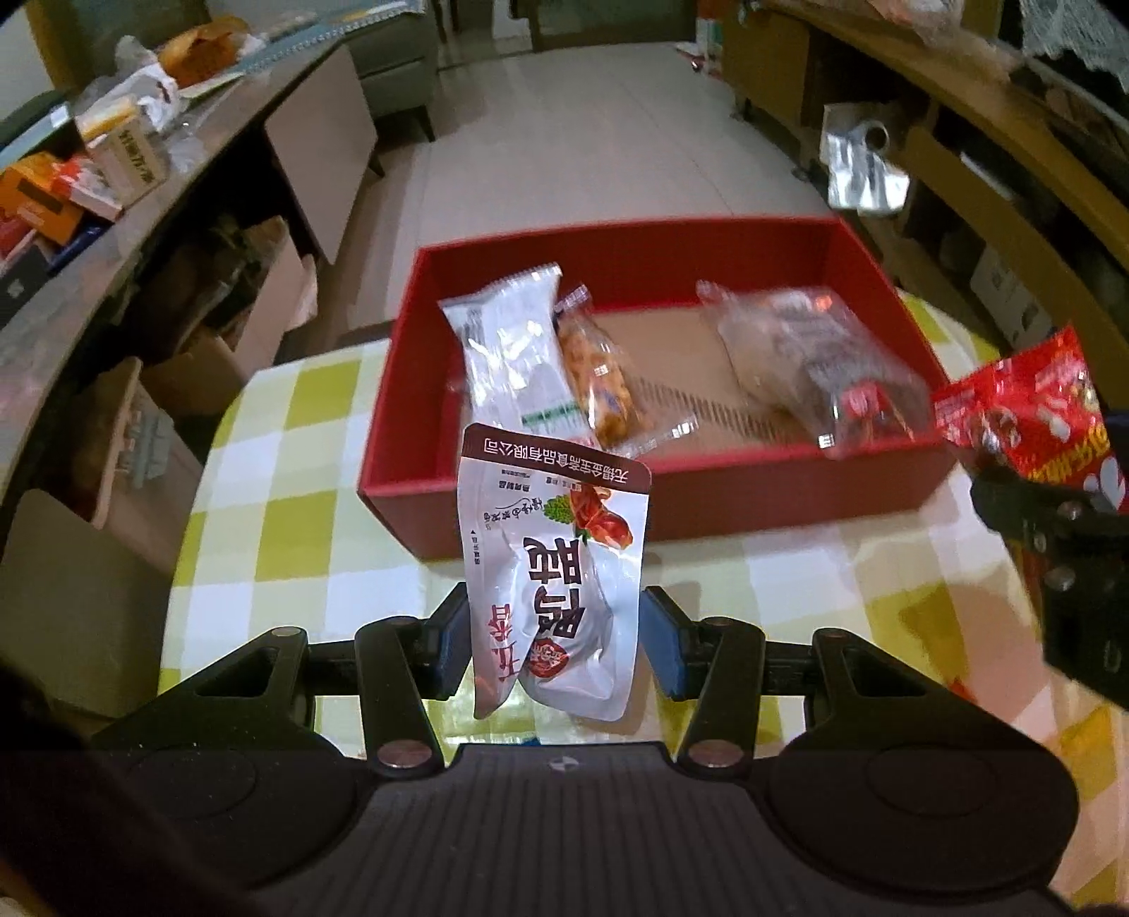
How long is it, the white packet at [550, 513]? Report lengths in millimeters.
81 millimeters.
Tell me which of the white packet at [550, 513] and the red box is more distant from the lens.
The red box.
